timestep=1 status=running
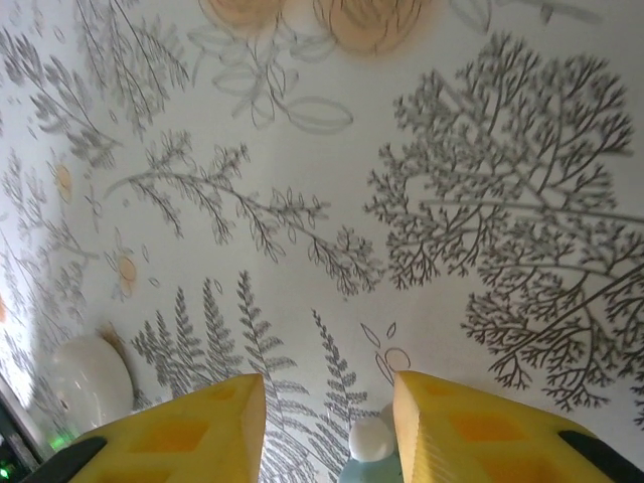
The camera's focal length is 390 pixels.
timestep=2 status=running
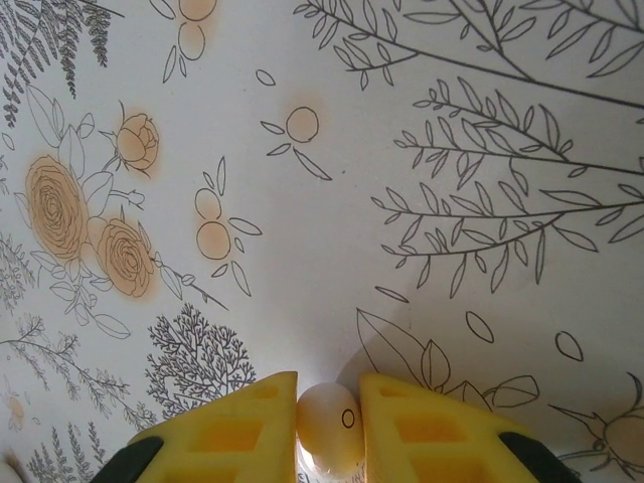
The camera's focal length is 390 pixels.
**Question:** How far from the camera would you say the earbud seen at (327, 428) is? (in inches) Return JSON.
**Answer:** {"value_in": 3.4}

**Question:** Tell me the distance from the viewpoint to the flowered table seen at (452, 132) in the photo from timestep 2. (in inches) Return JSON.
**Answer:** {"value_in": 2.9}

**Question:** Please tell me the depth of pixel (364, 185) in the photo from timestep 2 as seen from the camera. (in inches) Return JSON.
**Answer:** {"value_in": 3.3}

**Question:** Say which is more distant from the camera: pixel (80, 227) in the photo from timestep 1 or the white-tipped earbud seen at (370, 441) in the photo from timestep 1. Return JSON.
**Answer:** {"value": "pixel (80, 227) in the photo from timestep 1"}

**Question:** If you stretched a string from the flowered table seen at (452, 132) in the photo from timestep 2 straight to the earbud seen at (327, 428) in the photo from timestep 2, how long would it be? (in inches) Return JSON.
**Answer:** {"value_in": 2.7}

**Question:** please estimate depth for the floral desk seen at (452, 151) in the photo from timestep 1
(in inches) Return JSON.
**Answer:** {"value_in": 3.4}

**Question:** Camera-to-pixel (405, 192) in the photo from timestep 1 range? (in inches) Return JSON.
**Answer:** {"value_in": 3.7}

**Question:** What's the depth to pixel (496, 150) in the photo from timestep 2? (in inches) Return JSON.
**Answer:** {"value_in": 2.8}

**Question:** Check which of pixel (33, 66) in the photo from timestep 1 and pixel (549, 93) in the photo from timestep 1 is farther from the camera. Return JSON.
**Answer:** {"value": "pixel (33, 66) in the photo from timestep 1"}

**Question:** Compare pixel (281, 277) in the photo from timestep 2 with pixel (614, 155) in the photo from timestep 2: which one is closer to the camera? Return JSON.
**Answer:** {"value": "pixel (614, 155) in the photo from timestep 2"}

